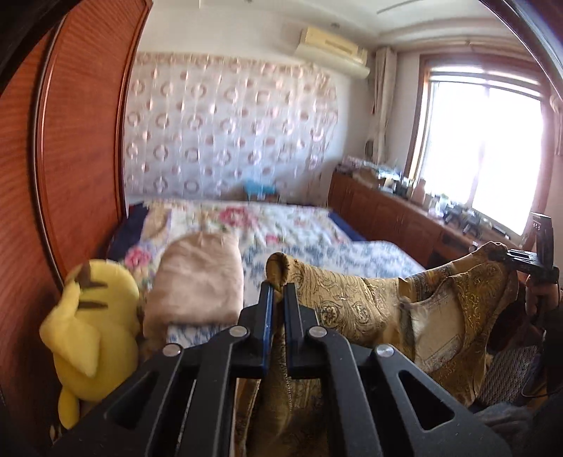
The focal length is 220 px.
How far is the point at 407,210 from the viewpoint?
149.0cm

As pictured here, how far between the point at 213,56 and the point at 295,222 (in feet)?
5.751

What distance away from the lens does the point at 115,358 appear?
287 mm

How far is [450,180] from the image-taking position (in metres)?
1.487

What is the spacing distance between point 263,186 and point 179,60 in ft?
5.216

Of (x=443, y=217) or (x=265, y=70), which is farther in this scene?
(x=265, y=70)

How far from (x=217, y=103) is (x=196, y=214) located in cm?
118.8

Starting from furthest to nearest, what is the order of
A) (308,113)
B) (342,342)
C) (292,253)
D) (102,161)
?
(308,113), (102,161), (292,253), (342,342)

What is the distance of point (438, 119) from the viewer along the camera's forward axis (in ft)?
4.858

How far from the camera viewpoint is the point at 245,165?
209.2 centimetres

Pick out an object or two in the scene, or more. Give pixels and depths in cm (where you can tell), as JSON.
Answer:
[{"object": "wooden wardrobe", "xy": [70, 140]}, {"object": "yellow plush toy", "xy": [92, 316]}, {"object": "folded beige blanket", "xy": [200, 281], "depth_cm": 36.8}, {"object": "gold patterned garment", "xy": [352, 299]}]

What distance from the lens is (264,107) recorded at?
73.21 inches

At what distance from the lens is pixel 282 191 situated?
7.606 feet

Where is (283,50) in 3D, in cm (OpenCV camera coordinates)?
(3.7, -185.4, 160.2)

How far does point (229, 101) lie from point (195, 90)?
1.167 feet

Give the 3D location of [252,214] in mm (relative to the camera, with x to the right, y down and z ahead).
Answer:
(-180, -124, 1402)

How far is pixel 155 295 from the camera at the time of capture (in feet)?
1.057

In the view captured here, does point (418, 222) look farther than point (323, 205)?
No
